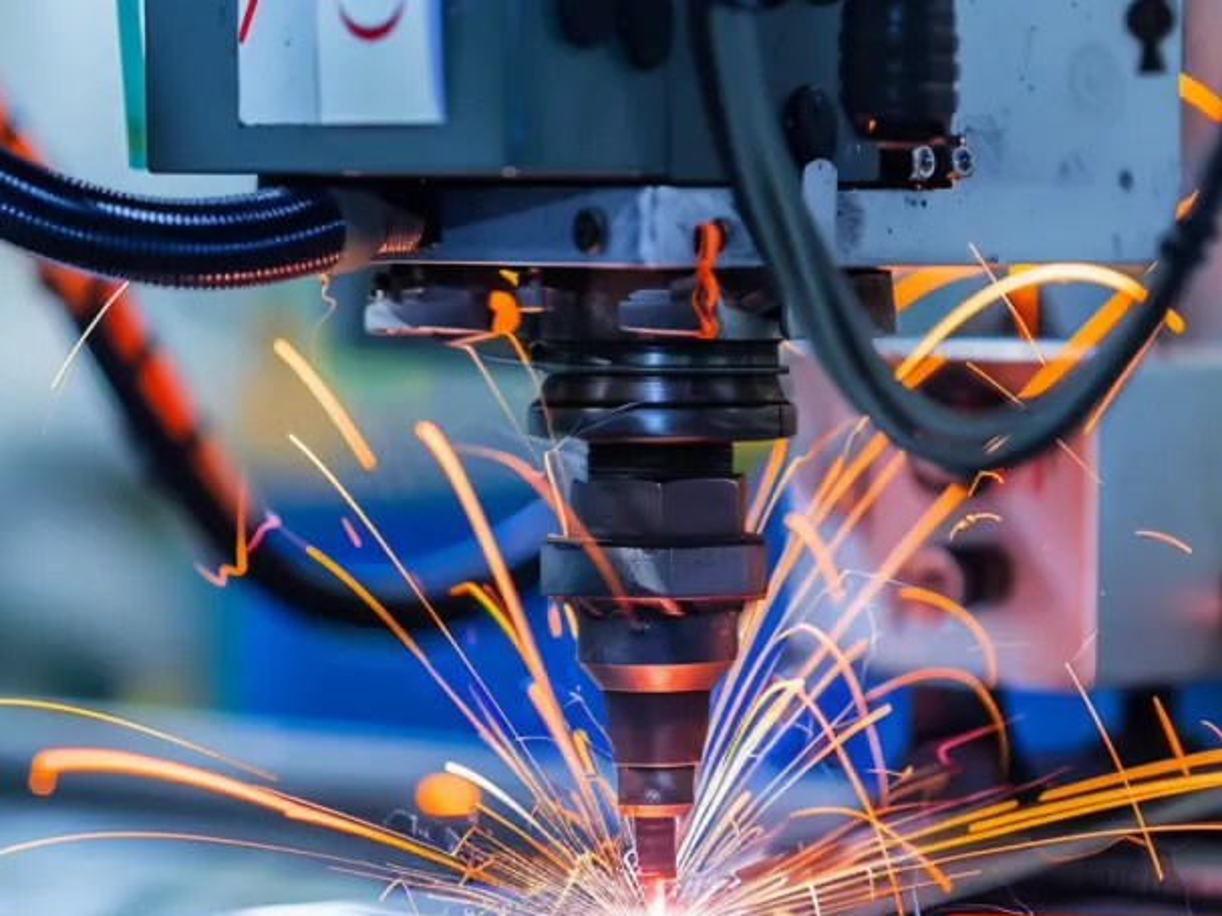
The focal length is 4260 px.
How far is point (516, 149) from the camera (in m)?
1.351
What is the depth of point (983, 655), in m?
1.728
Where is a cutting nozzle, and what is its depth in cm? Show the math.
Pixel: (659, 536)
Edges: (651, 282), (659, 900)
Size in the image = √((659 - 651)² + (900 - 282)²) = 618 px
Real size ≈ 20.7 cm
Depth = focal length × real size / size in the image = 4260 × 20.7 / 618 = 142.7 cm
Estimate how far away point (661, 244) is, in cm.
137.2
